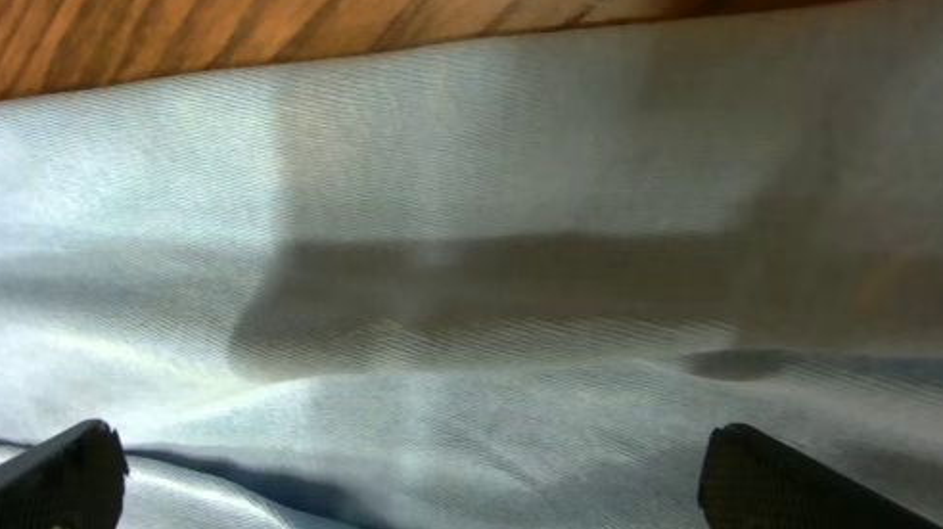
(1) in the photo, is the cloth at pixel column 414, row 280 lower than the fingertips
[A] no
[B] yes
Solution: A
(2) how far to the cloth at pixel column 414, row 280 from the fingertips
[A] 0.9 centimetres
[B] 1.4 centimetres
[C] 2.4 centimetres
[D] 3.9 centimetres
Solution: D
